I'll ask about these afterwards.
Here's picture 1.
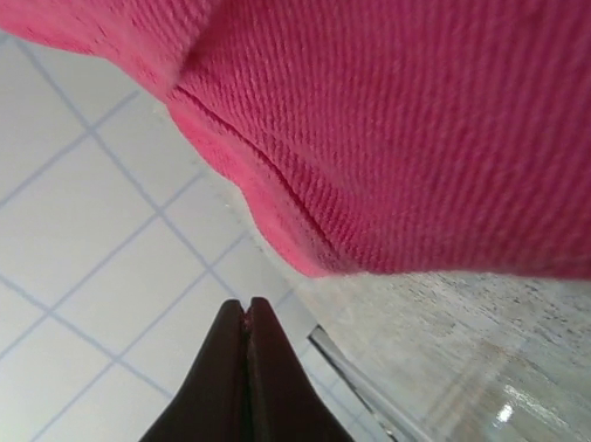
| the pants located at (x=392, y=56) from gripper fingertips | 68 millimetres. |
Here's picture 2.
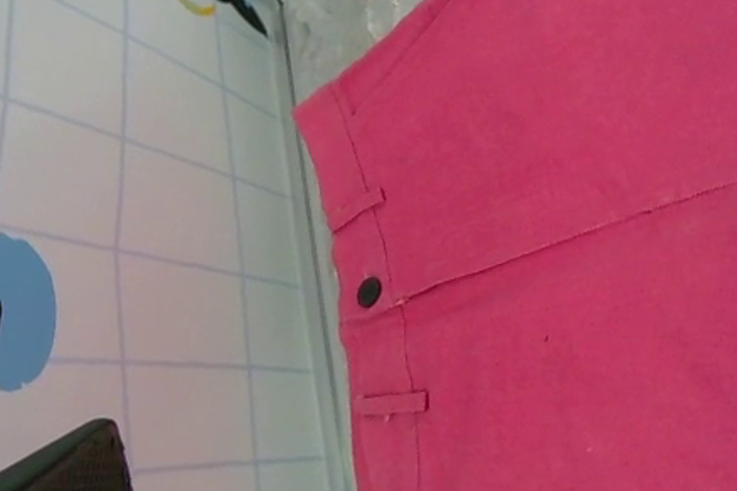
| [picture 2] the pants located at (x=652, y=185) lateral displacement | Right by 120 millimetres. |
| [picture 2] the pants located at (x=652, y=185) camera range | 368 millimetres. |
